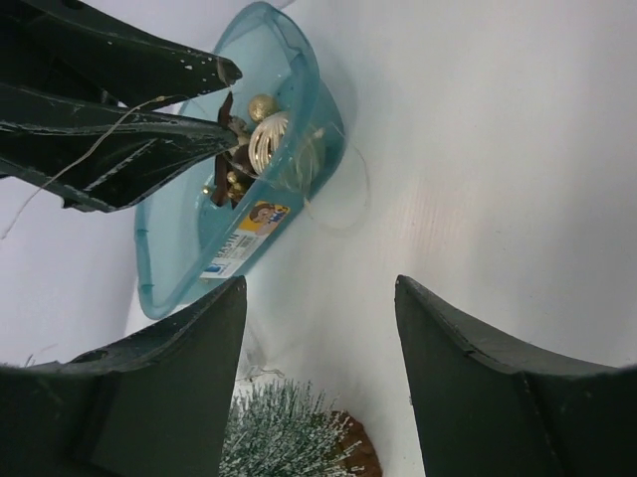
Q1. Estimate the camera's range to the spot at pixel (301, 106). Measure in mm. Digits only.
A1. 319

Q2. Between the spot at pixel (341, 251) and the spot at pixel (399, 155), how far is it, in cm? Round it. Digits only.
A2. 10

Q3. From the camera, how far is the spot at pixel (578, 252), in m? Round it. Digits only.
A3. 0.22

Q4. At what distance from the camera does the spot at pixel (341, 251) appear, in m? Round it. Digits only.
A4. 0.37

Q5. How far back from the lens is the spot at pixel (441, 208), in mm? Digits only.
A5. 297

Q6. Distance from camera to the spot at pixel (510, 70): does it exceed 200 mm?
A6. yes

